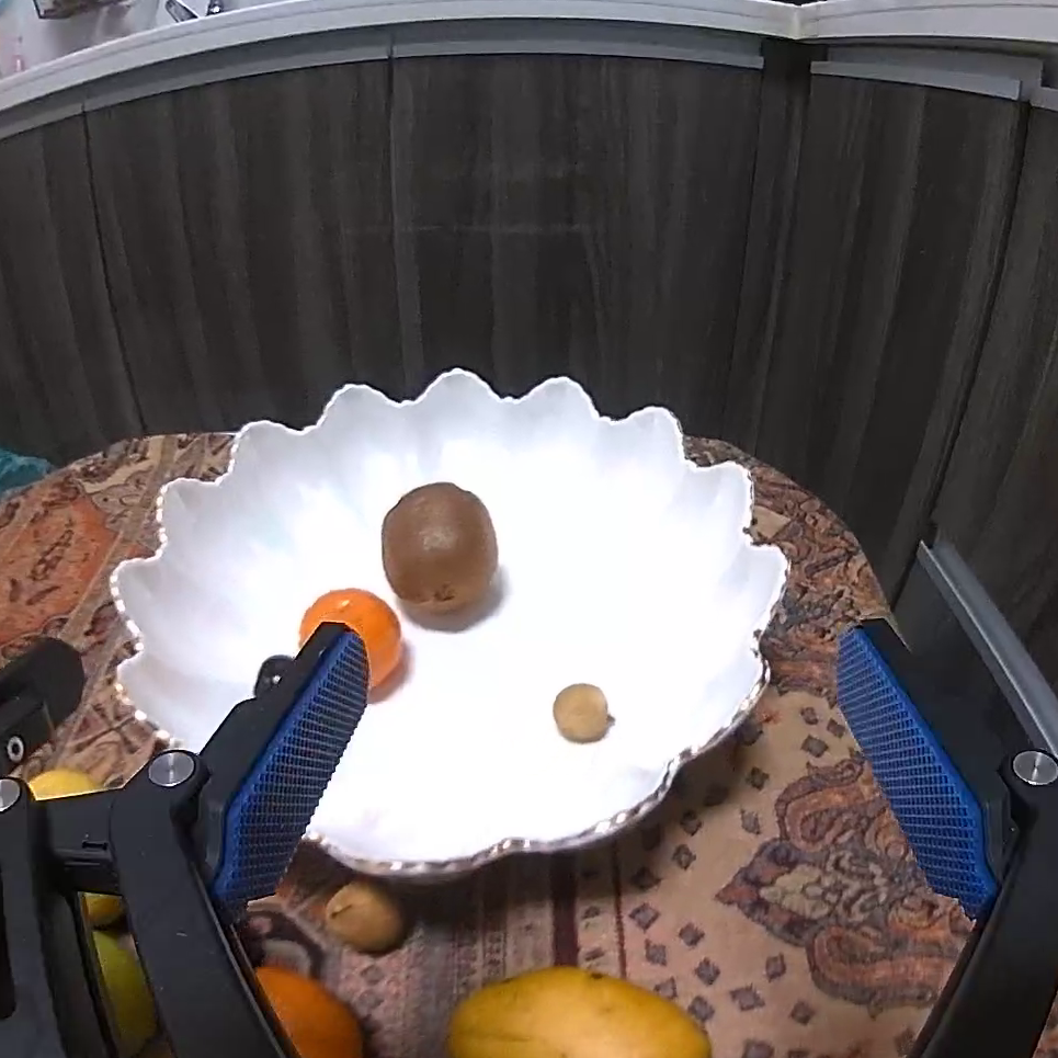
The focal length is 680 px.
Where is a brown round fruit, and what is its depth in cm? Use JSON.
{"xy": [441, 555], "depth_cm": 28.9}
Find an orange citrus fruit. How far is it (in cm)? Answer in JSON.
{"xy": [368, 609], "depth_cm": 26.3}
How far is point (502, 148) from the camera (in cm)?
66.4
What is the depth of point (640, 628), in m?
0.299
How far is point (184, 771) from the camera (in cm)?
6.7
